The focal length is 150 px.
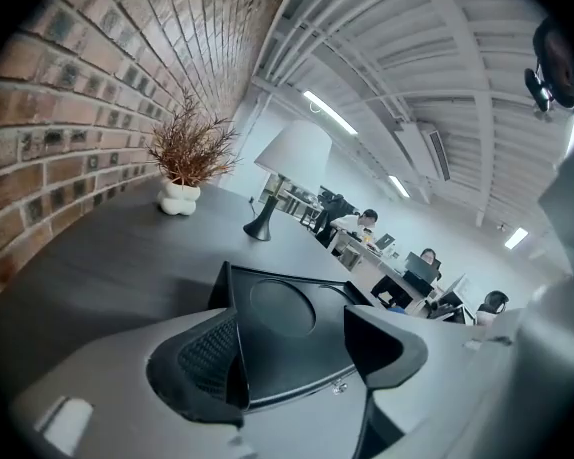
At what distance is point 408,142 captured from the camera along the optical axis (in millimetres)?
2030

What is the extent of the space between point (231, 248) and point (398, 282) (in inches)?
52.72

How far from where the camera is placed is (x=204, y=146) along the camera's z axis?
0.955ft

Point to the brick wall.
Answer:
[54, 122]

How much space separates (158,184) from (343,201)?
2265mm

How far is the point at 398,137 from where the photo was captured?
2105 mm

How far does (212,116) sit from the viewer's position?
4.070 feet

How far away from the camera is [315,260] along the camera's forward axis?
53.7 cm

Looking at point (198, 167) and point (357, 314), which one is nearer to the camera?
point (357, 314)

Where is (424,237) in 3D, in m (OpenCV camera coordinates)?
(3.679, 0.215, 3.219)

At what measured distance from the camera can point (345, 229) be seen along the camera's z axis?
1825 mm

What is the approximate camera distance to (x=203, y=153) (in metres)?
0.298

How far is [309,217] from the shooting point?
12.218ft

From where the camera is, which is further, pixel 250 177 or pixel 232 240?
pixel 250 177

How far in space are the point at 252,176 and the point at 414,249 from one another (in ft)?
15.120

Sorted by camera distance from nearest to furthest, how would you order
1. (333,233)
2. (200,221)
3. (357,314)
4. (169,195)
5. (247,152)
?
1. (357,314)
2. (169,195)
3. (200,221)
4. (333,233)
5. (247,152)

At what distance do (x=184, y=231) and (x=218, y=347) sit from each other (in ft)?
1.009

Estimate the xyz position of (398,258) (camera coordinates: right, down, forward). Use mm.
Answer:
(1244, 325, 1450)
